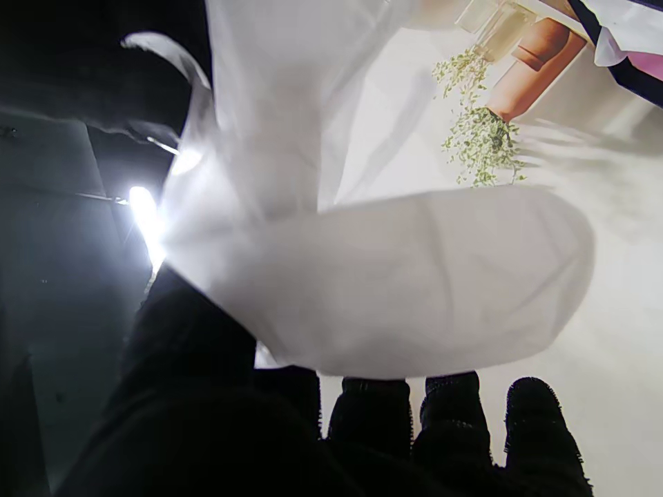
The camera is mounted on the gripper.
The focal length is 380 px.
What is the depth separation between the spot at pixel (14, 23) and the spot at pixel (532, 166), the farther of the two, in centimeters?
49
How far does the spot at pixel (80, 315) lie from the point of view of this shot, in centimeters?
275
Give me the depth of the spot at pixel (532, 51). (in centimeters)
60
What's the straight distance from the spot at pixel (80, 315) over to the spot at pixel (532, 51), in centimeters?
312
What depth would a depth sensor at the camera report for the spot at pixel (72, 142), in centimeters?
326
Which one is farther, camera-wise: the spot at pixel (657, 215) or the spot at pixel (5, 388)?
spot at pixel (5, 388)
